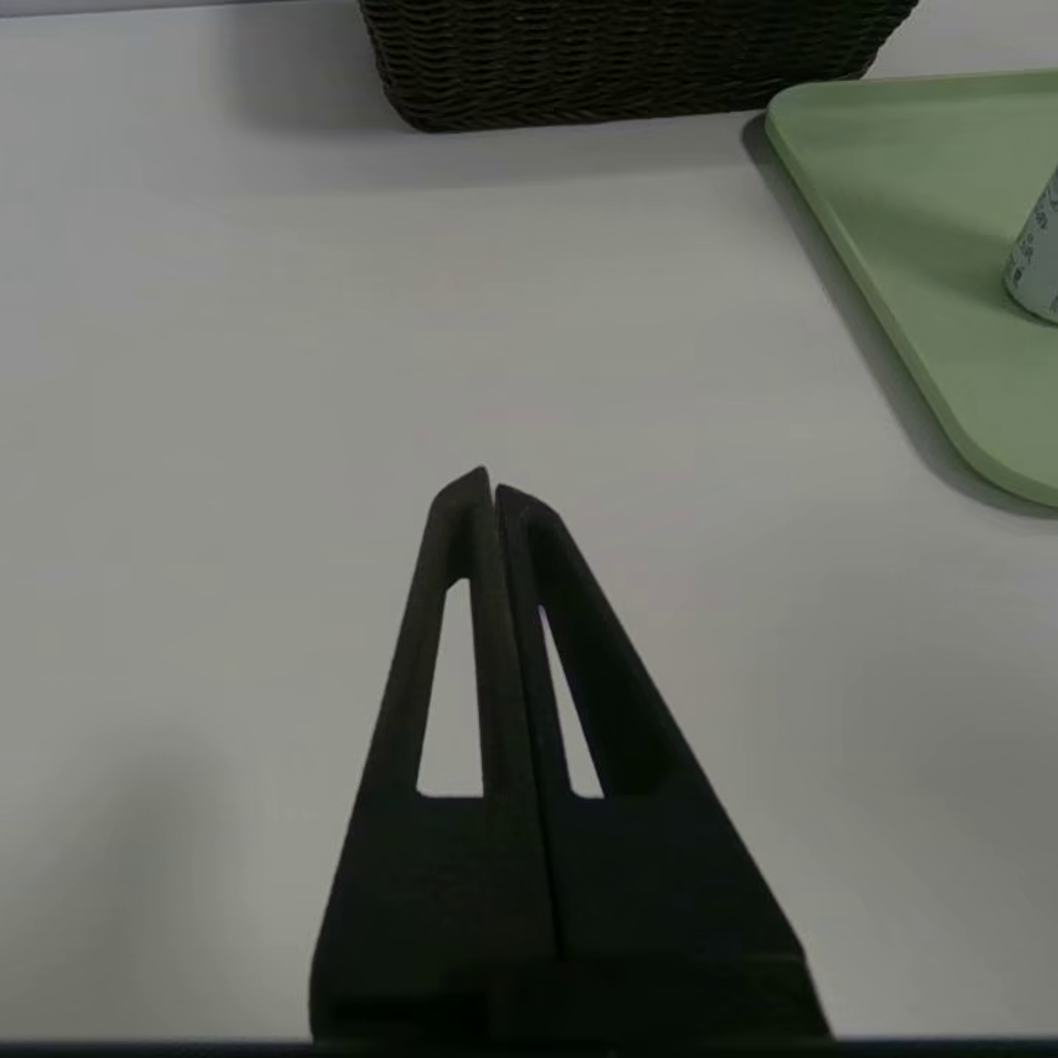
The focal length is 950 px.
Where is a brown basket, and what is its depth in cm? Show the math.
Location: (494, 63)
Endpoints: (376, 65), (869, 65)
Span in the image = 869 - 376 = 493 px
True span ≈ 23.7 cm
Distance = focal length × true span / span in the image = 950 × 23.7 / 493 = 45.7 cm
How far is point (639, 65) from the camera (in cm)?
43.3
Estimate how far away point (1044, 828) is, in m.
0.24
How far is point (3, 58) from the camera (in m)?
0.53
